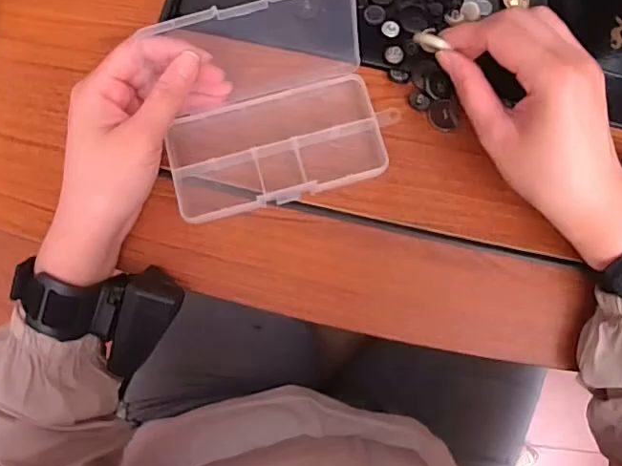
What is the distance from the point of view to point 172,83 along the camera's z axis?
1.036 feet

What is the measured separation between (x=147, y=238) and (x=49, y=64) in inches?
5.81

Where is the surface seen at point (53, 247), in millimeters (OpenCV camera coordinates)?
(-145, 12, 312)

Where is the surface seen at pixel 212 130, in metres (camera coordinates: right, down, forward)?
(-0.062, -0.064, 0.360)

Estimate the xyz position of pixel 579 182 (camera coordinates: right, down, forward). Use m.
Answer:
(0.138, -0.023, 0.281)

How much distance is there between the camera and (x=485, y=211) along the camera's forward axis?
358mm

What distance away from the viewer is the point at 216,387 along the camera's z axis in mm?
554

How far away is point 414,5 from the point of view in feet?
1.21

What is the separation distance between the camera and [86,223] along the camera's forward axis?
30.9 centimetres

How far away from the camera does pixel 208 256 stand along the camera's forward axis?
356mm

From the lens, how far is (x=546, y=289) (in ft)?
1.15

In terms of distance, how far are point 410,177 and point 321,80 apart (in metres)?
0.08

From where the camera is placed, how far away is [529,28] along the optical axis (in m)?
0.28

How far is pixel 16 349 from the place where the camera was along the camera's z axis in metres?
0.31
